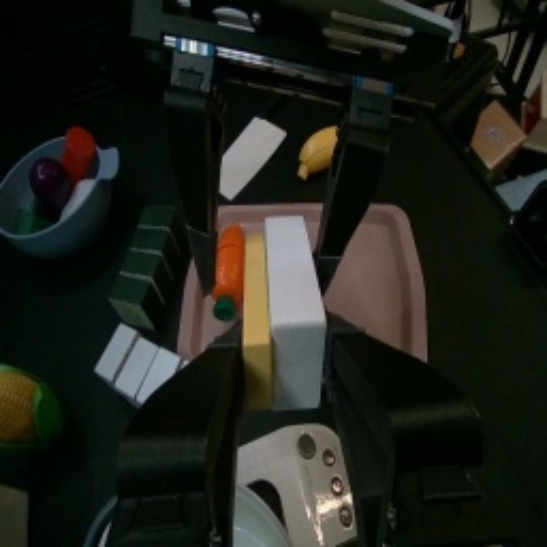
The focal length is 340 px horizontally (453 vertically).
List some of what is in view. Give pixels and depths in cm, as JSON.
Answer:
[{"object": "small bowl", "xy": [43, 214], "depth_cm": 35.1}]

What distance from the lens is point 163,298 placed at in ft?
1.056

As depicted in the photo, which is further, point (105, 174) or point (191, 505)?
point (105, 174)

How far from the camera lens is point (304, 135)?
16.30 inches

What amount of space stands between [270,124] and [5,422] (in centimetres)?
34.8

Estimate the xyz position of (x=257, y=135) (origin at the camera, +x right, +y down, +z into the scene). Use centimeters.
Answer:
(-2.2, -13.3, 42.3)

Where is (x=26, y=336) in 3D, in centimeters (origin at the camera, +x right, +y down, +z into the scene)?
(-24.9, 4.5, 33.3)

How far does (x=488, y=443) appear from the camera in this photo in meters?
0.247

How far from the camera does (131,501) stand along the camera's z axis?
6.9 centimetres

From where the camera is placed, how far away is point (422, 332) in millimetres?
278

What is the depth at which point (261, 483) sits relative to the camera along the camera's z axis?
0.227m

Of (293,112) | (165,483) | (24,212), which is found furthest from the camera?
(293,112)

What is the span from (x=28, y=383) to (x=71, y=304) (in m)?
0.104

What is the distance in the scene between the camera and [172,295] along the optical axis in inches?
13.12

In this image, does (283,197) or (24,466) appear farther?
(283,197)

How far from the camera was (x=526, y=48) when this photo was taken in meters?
1.358

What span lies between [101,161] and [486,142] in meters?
1.135

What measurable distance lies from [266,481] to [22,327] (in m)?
0.283
